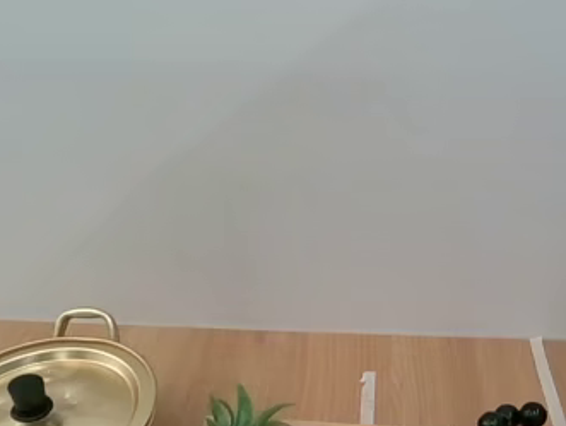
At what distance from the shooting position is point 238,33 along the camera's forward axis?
53.9 centimetres

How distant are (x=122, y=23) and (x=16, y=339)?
0.339 metres

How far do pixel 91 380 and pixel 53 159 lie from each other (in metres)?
0.209

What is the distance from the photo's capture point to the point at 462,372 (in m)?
0.594

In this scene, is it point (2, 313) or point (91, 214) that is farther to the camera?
point (2, 313)

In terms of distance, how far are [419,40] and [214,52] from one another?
162 mm

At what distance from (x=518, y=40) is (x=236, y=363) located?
0.376m

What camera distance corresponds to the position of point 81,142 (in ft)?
1.983

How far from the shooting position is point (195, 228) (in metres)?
0.629

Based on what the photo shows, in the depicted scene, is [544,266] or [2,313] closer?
[544,266]

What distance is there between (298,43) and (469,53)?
13.4 cm

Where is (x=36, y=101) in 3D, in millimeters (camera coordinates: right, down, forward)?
(-204, -91, 591)

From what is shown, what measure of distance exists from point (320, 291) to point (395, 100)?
0.201 m

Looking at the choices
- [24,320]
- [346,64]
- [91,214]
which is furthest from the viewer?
[24,320]

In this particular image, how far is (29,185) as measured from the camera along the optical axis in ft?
2.078

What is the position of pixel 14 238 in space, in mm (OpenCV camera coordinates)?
(-254, 26, 663)

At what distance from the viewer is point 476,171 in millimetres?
565

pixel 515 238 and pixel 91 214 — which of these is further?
pixel 91 214

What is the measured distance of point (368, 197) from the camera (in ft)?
1.936

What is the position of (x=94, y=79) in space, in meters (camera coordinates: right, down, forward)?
(-0.151, -0.107, 0.575)

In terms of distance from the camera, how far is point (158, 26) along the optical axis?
1.790 ft

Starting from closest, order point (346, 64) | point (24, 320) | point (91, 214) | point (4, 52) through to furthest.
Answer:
1. point (346, 64)
2. point (4, 52)
3. point (91, 214)
4. point (24, 320)

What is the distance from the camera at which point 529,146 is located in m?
0.547
